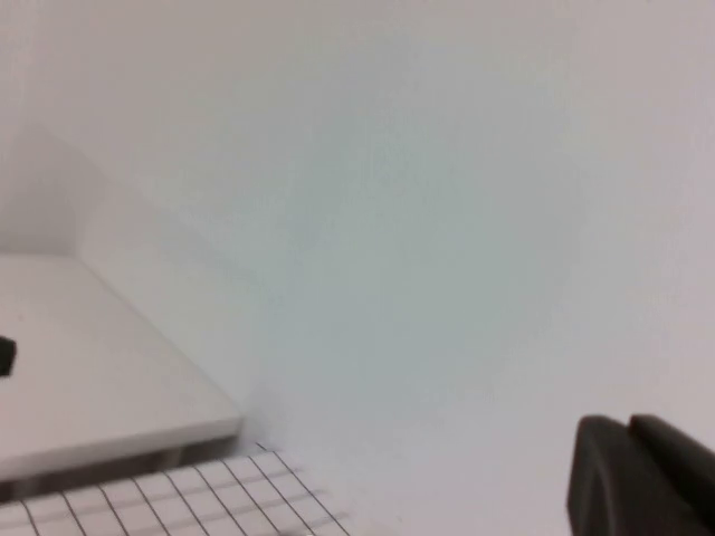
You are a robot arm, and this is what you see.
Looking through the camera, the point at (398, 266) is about 69 cm away.
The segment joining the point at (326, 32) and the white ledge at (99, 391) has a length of 50 cm.
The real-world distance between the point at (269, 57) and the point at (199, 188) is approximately 20 cm.
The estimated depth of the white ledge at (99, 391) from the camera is 82 cm.
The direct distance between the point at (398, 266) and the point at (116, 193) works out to 54 cm.
